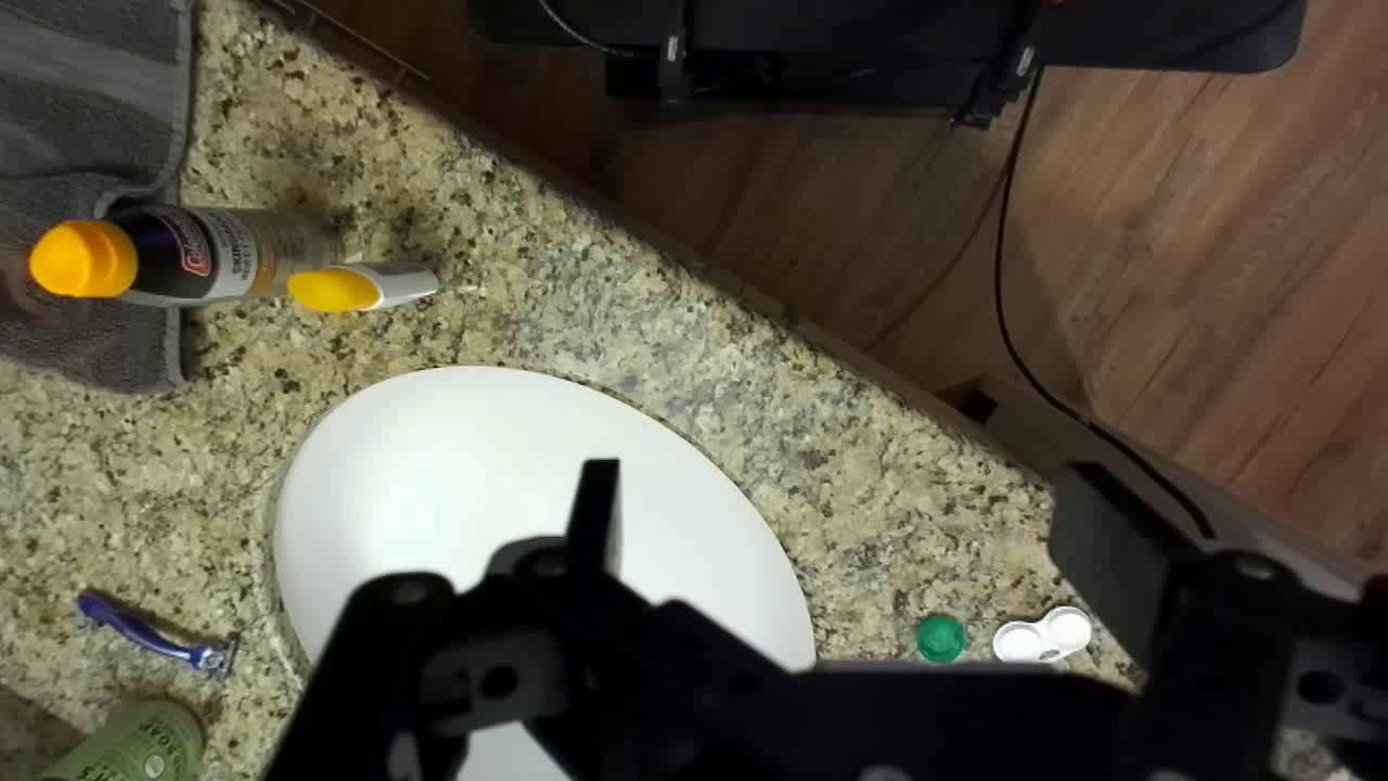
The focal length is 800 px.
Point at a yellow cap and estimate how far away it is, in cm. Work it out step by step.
Pixel: (84, 264)
Edges: (83, 220), (83, 296)
Span in pixels = 296 − 220 = 76 px
True span ≈ 3.3 cm
Distance from the camera = focal length × true span / span in pixels = 800 × 3.3 / 76 = 34.7 cm
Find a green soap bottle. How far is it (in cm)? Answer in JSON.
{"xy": [146, 744], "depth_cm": 56.2}
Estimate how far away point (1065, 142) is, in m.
1.30
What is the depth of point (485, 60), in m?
1.35
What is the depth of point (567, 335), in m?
0.53
